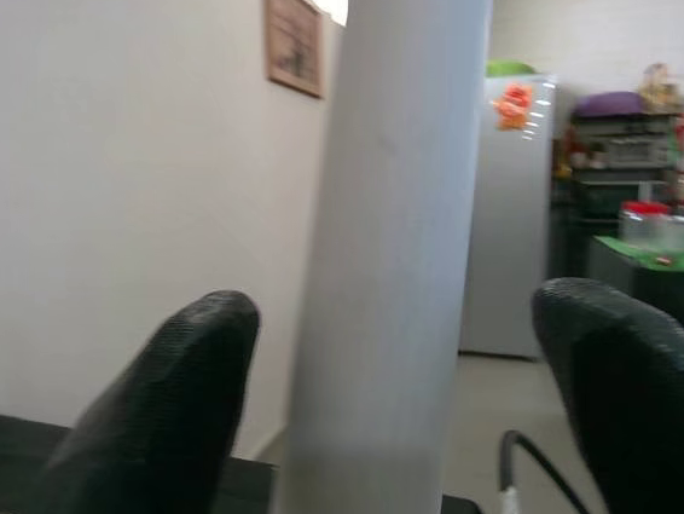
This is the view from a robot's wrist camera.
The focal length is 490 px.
Input: Tell me the distance from the viewpoint to point (x=289, y=495).
Output: 87 mm
Input: distance from camera to point (x=375, y=237)?
Output: 86 mm
Input: From this vantage point, how far off is point (x=380, y=279)?
Output: 85 mm
Input: For this image, determine the depth of point (x=622, y=333).
Output: 70 mm
Input: Determine the distance from point (x=384, y=380) to point (x=231, y=310).
Output: 31 mm
Input: Find the depth of point (x=336, y=415).
Output: 84 mm
